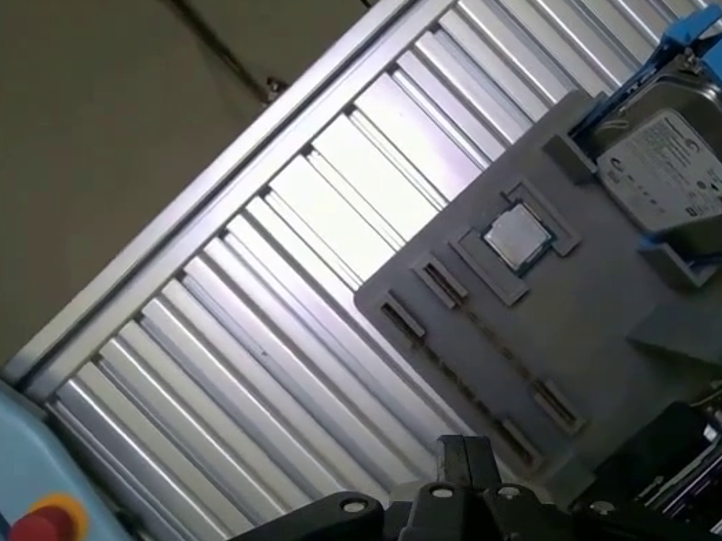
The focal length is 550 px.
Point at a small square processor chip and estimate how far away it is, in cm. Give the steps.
Pixel: (514, 237)
Edge pixels: (498, 216), (537, 255)
Size in pixels = sqrt((537 - 498)^2 + (255 - 216)^2) = 55 px
Actual size ≈ 3.5 cm
Distance from the camera = focal length * actual size / size in pixels = 550 * 3.5 / 55 = 35.0 cm
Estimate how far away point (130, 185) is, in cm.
103.9
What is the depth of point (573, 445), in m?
0.358
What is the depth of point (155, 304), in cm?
36.2
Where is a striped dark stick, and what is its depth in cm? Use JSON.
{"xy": [700, 463], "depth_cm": 28.7}
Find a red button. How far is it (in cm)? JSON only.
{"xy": [39, 529], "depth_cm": 30.4}
